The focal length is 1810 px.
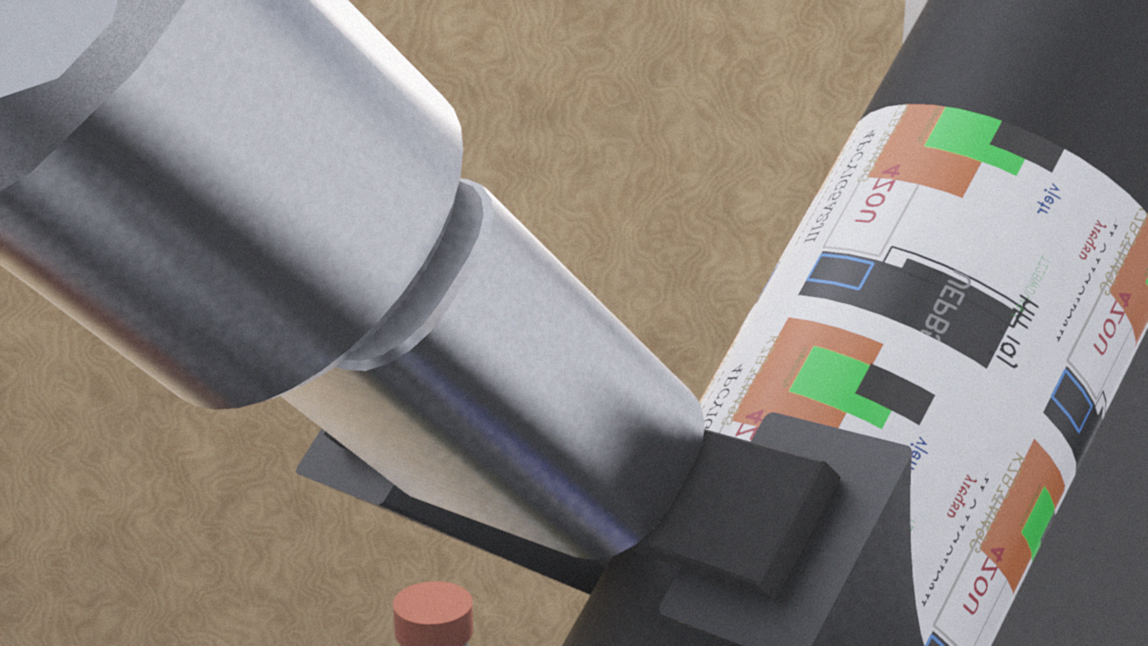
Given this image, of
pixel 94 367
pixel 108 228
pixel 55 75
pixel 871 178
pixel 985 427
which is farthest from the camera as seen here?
pixel 94 367

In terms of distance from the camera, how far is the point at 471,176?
1005 millimetres

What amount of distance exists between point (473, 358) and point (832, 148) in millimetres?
771

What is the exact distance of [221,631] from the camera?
3.659ft

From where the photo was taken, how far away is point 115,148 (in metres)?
0.227

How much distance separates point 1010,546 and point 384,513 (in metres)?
0.764

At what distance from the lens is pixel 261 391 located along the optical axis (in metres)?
0.259

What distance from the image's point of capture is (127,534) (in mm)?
1086

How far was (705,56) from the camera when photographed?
3.226 feet

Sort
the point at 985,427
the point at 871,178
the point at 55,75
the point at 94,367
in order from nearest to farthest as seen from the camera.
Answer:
the point at 55,75, the point at 985,427, the point at 871,178, the point at 94,367

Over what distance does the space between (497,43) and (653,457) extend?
0.713 metres

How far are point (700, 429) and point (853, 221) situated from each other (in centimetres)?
9.2

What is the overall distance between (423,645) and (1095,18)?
0.389 meters

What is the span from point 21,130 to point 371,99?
54 mm

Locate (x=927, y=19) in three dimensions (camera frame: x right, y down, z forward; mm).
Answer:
(78, -67, 398)

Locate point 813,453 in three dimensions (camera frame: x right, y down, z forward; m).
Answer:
(0.038, 0.021, 0.288)

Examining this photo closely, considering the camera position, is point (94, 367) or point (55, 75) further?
point (94, 367)

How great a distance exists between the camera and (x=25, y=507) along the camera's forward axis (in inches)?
42.34

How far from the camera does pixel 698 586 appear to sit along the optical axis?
287 millimetres

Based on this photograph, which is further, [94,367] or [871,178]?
[94,367]

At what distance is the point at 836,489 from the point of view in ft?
0.923

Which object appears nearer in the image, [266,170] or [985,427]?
[266,170]

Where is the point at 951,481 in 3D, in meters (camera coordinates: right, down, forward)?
(0.072, 0.030, 0.344)
